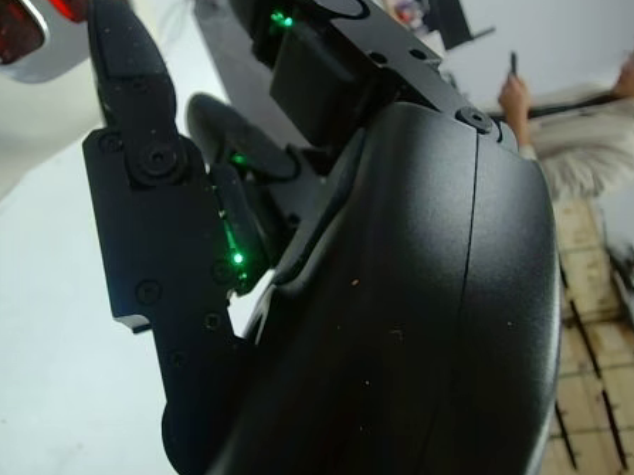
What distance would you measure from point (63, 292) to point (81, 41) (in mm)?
202

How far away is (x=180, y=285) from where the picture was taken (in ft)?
0.230

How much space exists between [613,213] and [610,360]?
37.39 inches

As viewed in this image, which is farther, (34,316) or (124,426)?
(124,426)

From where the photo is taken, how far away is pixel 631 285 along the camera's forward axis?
2.998m

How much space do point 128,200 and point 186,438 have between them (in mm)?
40

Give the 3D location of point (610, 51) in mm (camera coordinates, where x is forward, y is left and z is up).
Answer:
(3070, -1978, 1266)

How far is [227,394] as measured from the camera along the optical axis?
0.067 m

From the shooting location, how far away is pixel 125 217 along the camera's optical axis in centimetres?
7.1

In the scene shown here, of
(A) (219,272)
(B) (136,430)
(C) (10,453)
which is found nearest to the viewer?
(A) (219,272)

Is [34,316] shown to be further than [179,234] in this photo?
Yes

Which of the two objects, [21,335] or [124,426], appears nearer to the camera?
[21,335]

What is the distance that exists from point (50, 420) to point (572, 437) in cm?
368.9

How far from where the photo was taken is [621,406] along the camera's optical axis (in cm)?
306.2

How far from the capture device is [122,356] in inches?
12.52

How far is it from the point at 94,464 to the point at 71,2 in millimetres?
277

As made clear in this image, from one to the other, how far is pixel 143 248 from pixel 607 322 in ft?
11.637

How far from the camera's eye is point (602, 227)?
10.073 feet

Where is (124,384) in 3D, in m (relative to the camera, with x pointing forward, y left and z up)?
(0.314, 0.144, -0.111)

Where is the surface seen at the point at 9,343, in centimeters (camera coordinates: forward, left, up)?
(23.4, 18.0, -6.3)

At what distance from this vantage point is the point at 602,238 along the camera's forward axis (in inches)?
119.28

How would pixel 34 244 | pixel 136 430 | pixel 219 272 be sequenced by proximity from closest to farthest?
pixel 219 272, pixel 34 244, pixel 136 430

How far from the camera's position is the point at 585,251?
3047 millimetres
